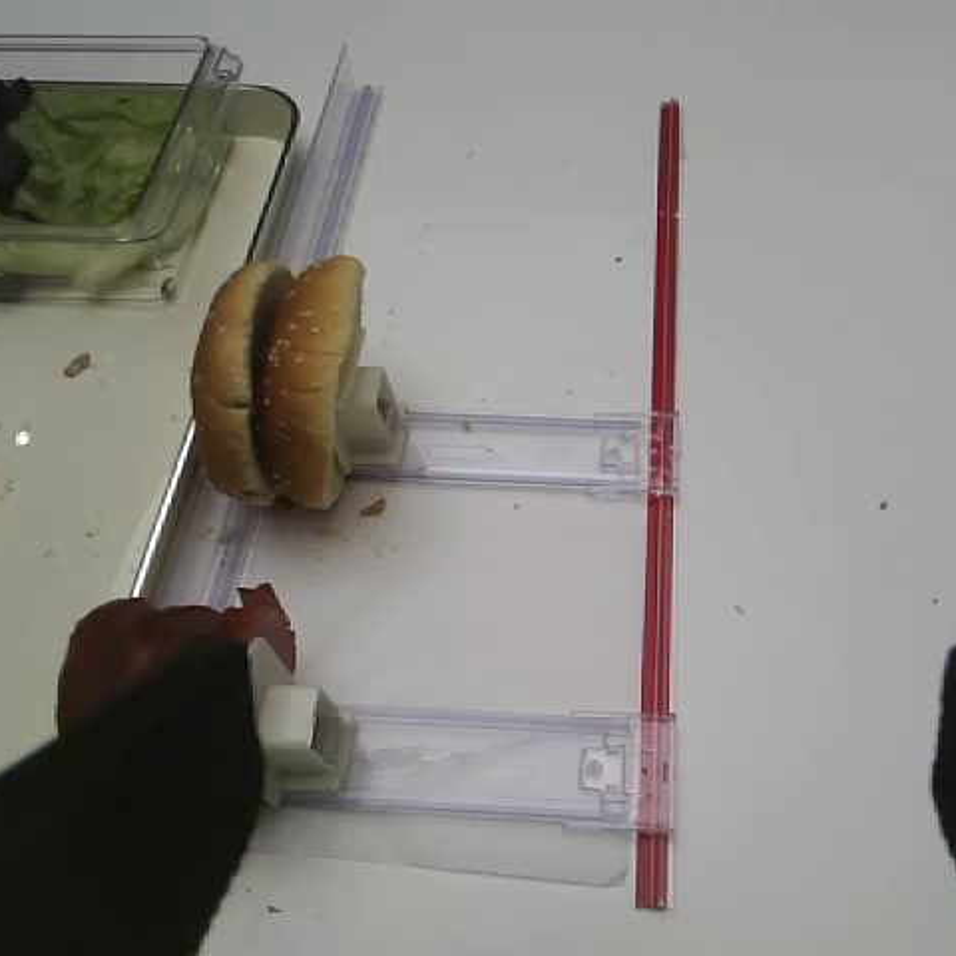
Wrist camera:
Am I, at my fingertips, closer than 270 mm to the patties?
Options: Yes | No
Answer:
Yes
